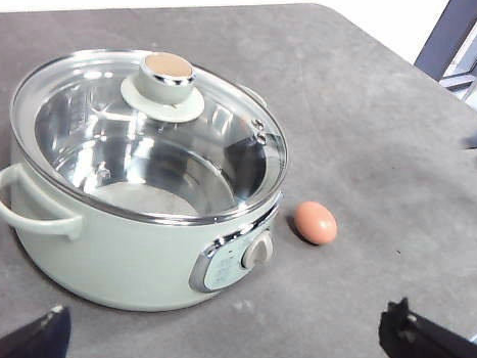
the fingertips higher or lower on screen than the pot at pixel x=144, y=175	lower
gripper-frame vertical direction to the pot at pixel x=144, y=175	down
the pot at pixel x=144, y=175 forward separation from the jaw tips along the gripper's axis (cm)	40.9
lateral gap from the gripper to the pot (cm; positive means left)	9.7
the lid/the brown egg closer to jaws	lid
